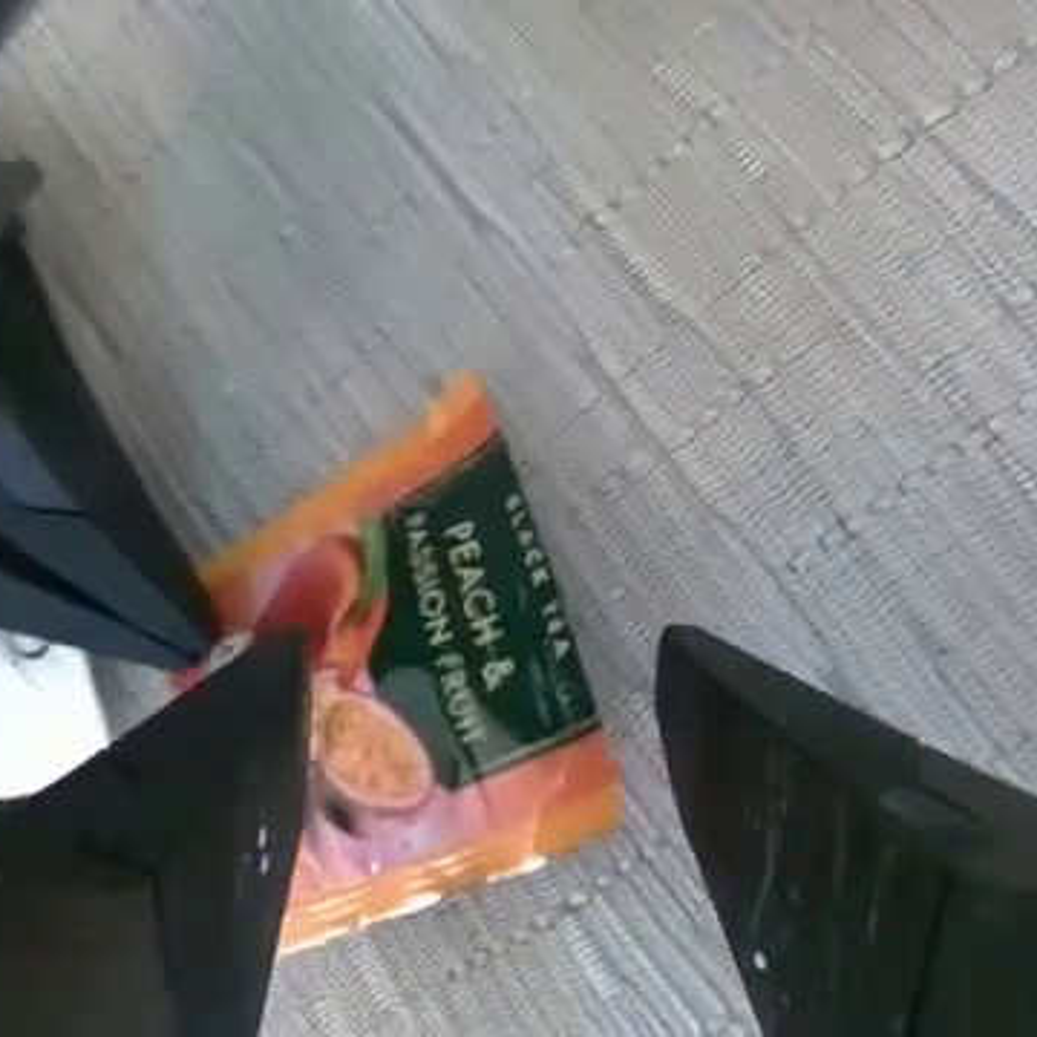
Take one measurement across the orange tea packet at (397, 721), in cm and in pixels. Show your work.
Physical span ≈ 6.5 cm
Edge pixels: (315, 493), (458, 888)
Span in the image = √((458 − 315)² + (888 − 493)²) = 420 px
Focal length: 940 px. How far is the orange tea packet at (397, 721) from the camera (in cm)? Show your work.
Depth = focal length × physical span / span in the image = 940 × 6.5 / 420 = 14.5 cm
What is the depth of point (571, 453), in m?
0.136
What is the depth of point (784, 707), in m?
0.085
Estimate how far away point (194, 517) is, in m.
0.164
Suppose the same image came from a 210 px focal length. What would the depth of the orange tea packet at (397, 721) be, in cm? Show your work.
Depth = focal length × physical span / span in the image = 210 × 6.5 / 420 = 3.2 cm
